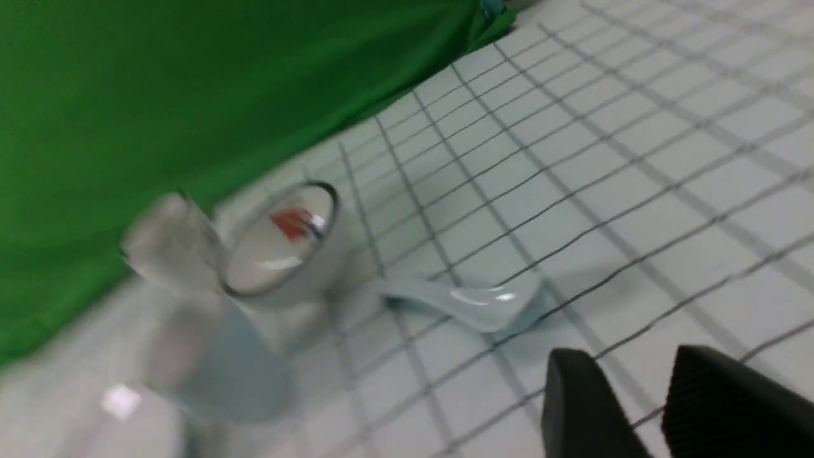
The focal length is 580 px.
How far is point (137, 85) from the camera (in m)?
0.599
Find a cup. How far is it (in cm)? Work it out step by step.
Location: (170, 247)
Edges: (150, 281), (210, 222)
Size in the image = √((210 - 150)² + (281 - 222)²) = 84 px
True size ≈ 7.1 cm
Distance = focal length · true size / size in the image = 580 · 7.1 / 84 = 49.0 cm
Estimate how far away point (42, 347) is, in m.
0.680
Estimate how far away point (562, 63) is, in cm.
52.4
